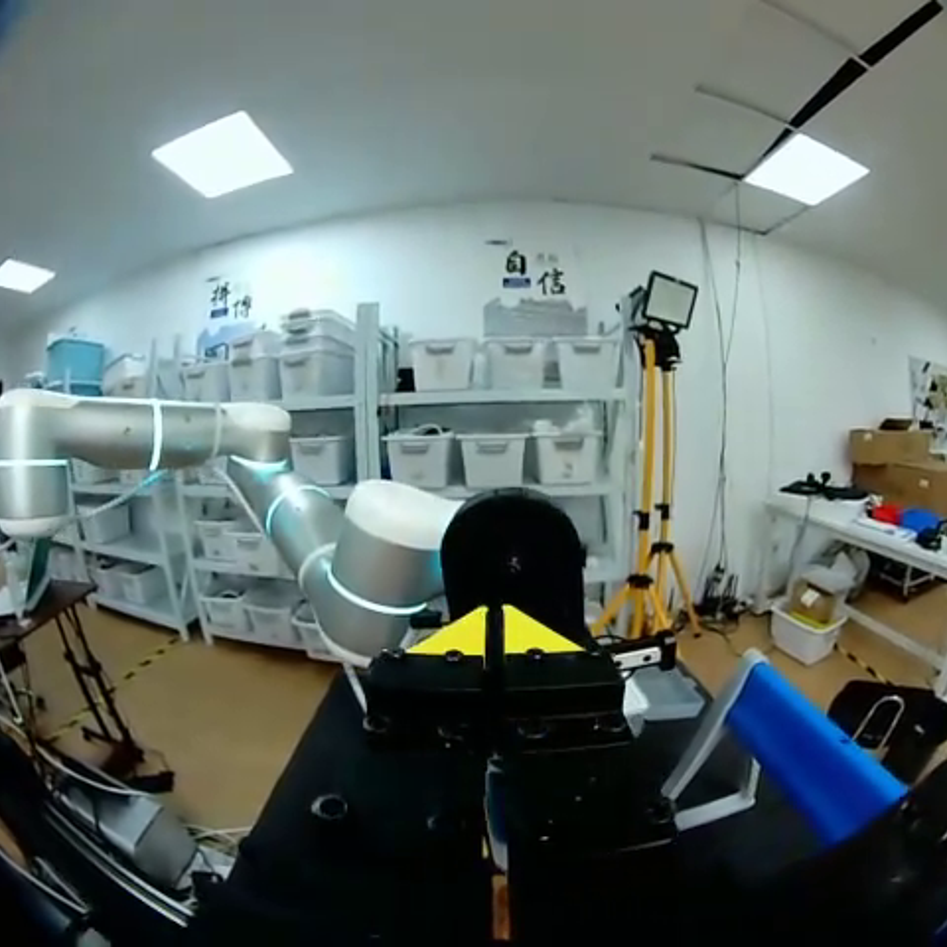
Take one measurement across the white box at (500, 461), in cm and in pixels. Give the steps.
Real span ≈ 24.6 cm
Edges: (464, 461), (523, 461)
Apparent span = 523 - 464 = 59 px
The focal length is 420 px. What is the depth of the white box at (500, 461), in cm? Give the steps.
Distance = focal length × real span / apparent span = 420 × 24.6 / 59 = 175.1 cm
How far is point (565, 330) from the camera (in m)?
2.28
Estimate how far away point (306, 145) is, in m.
1.43
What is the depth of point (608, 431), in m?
2.18
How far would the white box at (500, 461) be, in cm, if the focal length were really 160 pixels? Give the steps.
Distance = focal length × real span / apparent span = 160 × 24.6 / 59 = 66.7 cm
